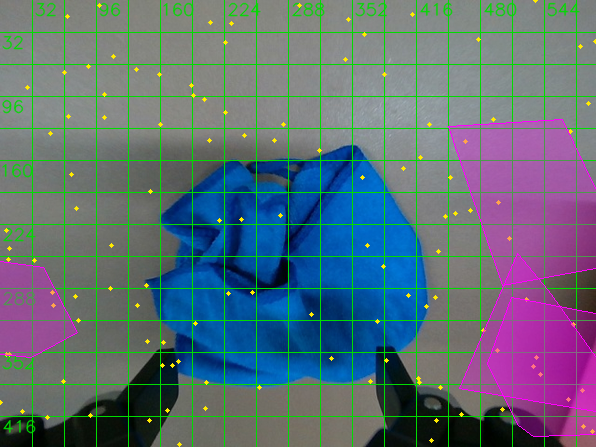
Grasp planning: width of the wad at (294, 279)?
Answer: 15.7 cm
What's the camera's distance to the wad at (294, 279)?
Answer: 17.1 cm
